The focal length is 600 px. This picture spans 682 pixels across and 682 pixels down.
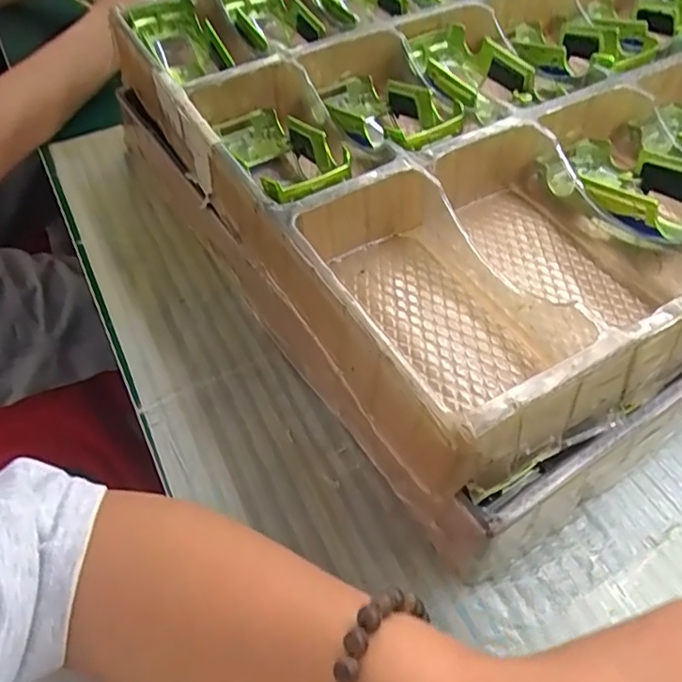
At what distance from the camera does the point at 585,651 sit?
18.0 cm

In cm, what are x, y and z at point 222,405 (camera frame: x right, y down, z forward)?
(-7.2, 3.9, 35.9)

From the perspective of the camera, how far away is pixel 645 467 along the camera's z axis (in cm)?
31.4

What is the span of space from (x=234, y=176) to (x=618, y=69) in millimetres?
254

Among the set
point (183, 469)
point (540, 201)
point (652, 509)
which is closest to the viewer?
point (652, 509)

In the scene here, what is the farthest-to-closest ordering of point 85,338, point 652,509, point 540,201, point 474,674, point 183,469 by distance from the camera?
point 85,338
point 540,201
point 183,469
point 652,509
point 474,674

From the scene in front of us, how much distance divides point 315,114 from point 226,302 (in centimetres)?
14.2

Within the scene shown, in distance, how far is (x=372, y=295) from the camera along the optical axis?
323mm

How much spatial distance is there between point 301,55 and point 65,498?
317 mm

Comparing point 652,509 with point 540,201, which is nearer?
point 652,509

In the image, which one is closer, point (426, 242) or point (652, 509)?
point (652, 509)

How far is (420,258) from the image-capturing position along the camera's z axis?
0.340 meters

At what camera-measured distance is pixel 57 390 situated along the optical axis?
0.706m

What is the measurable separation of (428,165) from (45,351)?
53.4cm

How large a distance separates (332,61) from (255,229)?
0.170 metres

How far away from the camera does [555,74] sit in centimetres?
41.7

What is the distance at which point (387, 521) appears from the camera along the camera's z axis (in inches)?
12.12

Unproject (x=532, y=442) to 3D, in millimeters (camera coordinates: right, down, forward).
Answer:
(79, 42, 245)

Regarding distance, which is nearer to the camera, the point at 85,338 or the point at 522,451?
the point at 522,451

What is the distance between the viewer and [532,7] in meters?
0.480

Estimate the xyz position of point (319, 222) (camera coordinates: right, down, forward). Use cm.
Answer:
(-1.1, -6.3, 31.8)

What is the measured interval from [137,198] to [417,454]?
1.131 ft

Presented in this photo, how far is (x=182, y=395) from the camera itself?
360 millimetres
